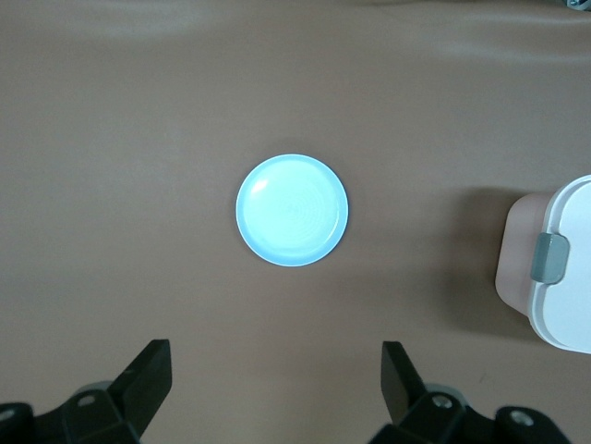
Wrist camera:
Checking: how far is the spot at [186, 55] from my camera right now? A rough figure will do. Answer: 59 cm
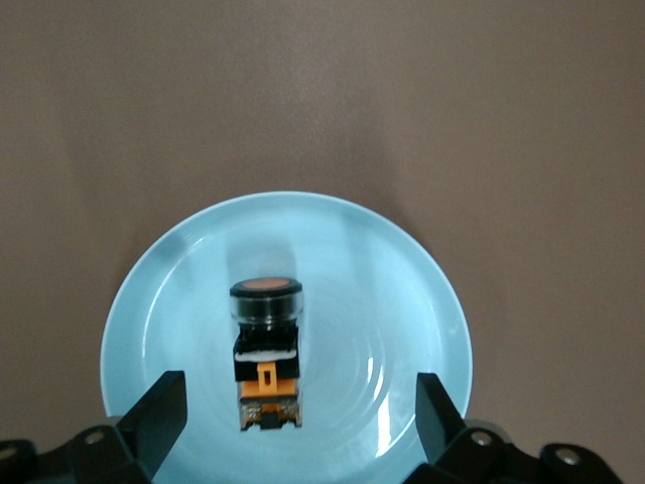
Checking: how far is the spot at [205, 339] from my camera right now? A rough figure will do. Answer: 21 cm
